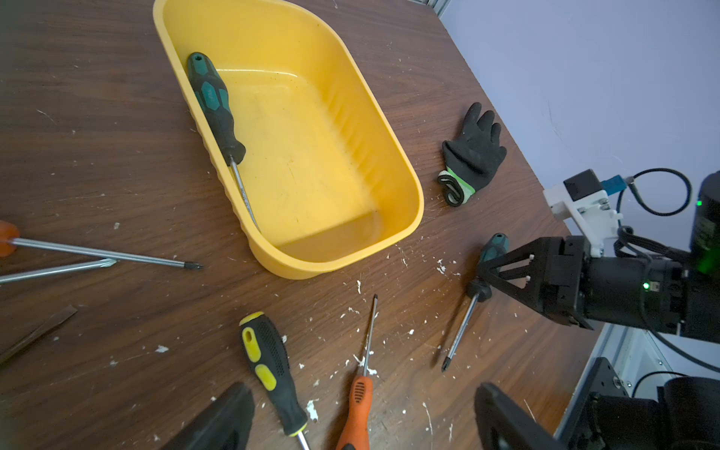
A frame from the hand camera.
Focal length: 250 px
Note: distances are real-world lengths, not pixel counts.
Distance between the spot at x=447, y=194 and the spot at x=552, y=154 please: about 0.358m
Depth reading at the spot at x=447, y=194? about 0.360m
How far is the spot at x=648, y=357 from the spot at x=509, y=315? about 0.379m
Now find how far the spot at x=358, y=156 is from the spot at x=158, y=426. about 0.271m
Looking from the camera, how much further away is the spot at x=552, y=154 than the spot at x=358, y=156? about 0.249m
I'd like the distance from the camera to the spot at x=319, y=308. about 0.228m
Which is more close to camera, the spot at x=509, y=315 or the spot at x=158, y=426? the spot at x=158, y=426
